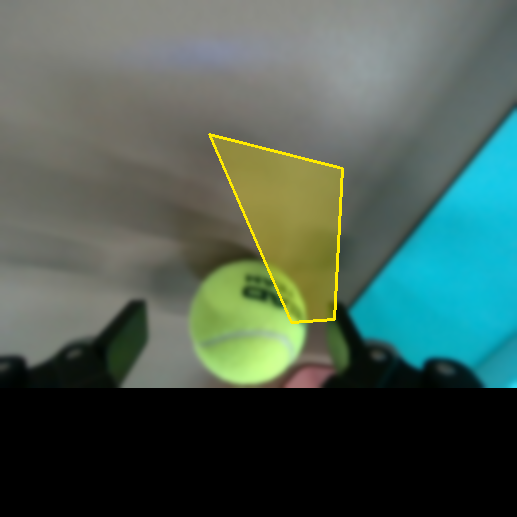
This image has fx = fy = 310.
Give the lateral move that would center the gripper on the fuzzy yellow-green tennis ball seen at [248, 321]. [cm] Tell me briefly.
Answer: Something like 0.5cm right.
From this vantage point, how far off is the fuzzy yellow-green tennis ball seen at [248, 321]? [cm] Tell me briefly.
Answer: 13.0cm.
